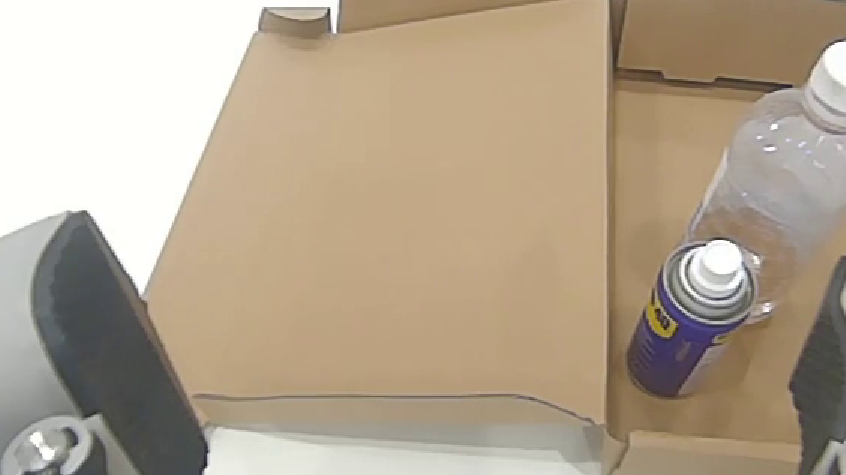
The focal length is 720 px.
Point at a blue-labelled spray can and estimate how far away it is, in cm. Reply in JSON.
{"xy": [702, 292], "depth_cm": 31.8}
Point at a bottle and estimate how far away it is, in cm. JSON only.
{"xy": [803, 161], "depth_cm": 31.4}
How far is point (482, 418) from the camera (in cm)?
32.9
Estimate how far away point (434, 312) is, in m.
0.378
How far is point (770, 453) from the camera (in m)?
0.315
